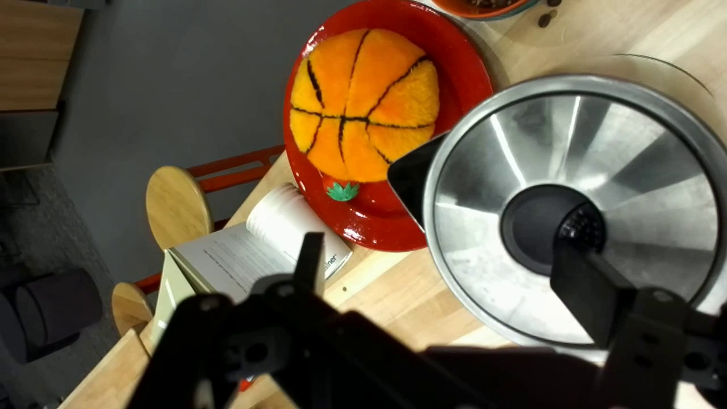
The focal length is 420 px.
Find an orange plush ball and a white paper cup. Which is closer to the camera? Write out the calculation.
Orange plush ball: pixel (364, 95), depth ≈ 34.7 cm
White paper cup: pixel (284, 217), depth ≈ 48.4 cm
Compare the depths: 34.7 < 48.4
Closer: orange plush ball
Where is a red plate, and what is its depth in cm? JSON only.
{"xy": [370, 219], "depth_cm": 47.8}
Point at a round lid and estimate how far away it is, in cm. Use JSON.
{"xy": [554, 149], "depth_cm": 16.7}
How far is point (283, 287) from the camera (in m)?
0.117
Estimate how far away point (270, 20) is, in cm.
184.6
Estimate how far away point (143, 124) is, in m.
2.628
